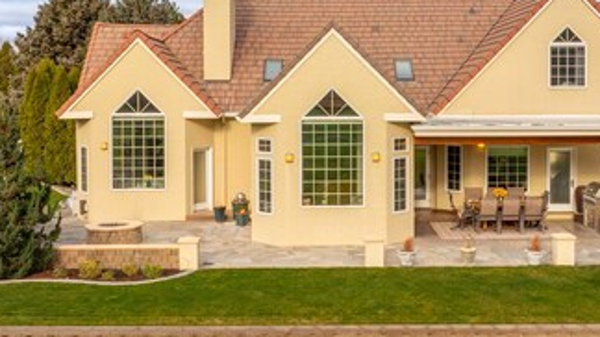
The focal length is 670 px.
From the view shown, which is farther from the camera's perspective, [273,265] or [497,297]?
[273,265]

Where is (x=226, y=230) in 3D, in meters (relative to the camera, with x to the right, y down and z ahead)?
(-2.15, 1.83, 20.83)

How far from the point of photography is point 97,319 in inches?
518

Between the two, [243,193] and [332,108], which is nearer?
[332,108]

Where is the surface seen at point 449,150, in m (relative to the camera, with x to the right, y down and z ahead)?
(5.01, -0.59, 22.25)

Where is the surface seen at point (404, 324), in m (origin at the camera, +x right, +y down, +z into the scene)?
(1.92, 2.83, 12.34)

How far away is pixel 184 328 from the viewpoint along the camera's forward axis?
12.5m

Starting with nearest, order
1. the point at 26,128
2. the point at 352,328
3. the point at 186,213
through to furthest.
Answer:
1. the point at 352,328
2. the point at 186,213
3. the point at 26,128

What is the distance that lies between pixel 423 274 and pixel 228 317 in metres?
4.58

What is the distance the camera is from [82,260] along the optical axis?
16.3m

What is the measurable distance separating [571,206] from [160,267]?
1363 centimetres

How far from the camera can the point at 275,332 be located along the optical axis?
12.1m

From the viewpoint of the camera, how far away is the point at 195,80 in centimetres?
2321

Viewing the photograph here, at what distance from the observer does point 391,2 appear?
25.8m

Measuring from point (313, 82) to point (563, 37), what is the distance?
30.3 ft

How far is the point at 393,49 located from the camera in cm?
2439

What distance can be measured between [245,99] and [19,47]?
89.2 feet

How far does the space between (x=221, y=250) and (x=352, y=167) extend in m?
4.10

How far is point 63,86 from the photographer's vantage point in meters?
32.5

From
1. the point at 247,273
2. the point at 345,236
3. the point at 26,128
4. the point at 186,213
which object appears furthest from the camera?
the point at 26,128

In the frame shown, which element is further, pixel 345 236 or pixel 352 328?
pixel 345 236

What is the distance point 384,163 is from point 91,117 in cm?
979

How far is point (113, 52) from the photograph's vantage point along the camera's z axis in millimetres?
24145
